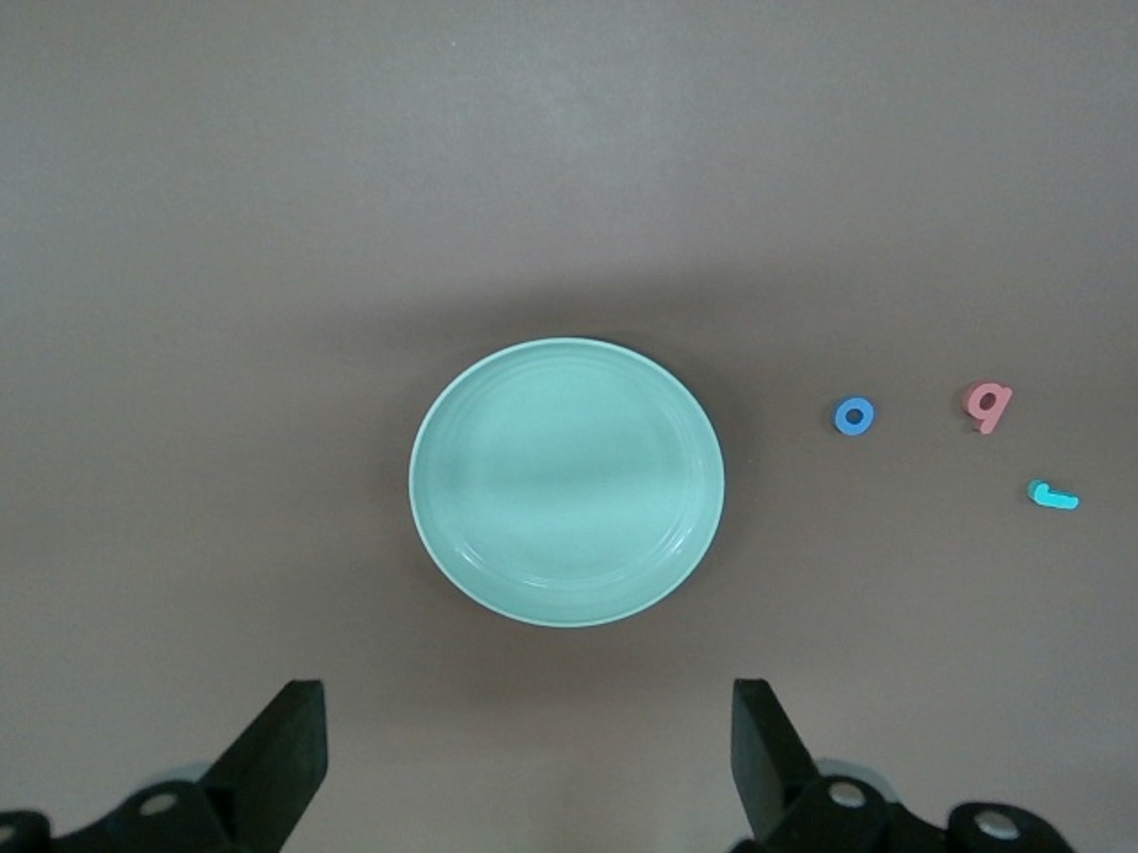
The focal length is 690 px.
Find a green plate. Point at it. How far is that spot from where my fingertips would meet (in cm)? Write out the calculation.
Where the fingertips would meet: pixel (531, 694), depth ≈ 16.4 cm
Green plate: pixel (566, 461), depth ≈ 44.9 cm
Ahead = object depth - fingertip depth = 44.9 - 16.4 = 28.5 cm
Right of the fingertips ≈ 0.5 cm
Down from the fingertips ≈ -4.5 cm
Distance = √(ahead² + right² + down²) = √(28.5² + 0.5² + (-4.5)²) = 28.9 cm
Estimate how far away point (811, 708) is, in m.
0.520
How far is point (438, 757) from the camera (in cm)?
53.1
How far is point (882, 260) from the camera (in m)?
0.414
